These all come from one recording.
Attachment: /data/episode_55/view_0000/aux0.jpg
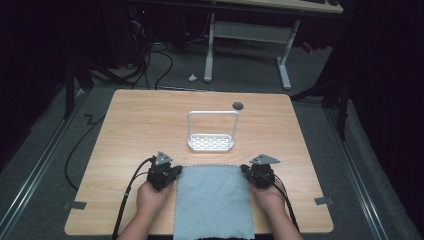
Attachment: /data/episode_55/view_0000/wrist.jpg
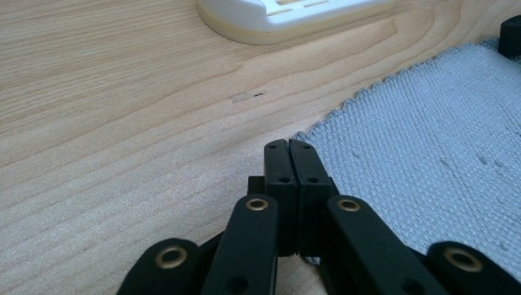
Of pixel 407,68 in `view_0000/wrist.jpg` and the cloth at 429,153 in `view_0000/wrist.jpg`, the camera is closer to the cloth at 429,153 in `view_0000/wrist.jpg`.
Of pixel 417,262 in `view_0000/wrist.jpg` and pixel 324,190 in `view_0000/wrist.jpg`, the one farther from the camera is pixel 324,190 in `view_0000/wrist.jpg`.
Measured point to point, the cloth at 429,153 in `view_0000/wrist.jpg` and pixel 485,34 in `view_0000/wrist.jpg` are 0.157 metres apart.
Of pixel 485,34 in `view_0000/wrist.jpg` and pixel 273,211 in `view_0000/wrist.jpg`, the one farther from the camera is pixel 485,34 in `view_0000/wrist.jpg`.
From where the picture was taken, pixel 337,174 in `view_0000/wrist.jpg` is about 0.120 metres away.
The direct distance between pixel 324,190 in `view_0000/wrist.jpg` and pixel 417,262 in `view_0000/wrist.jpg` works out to 0.030 metres.
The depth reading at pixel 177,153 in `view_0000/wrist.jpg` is 0.112 metres.
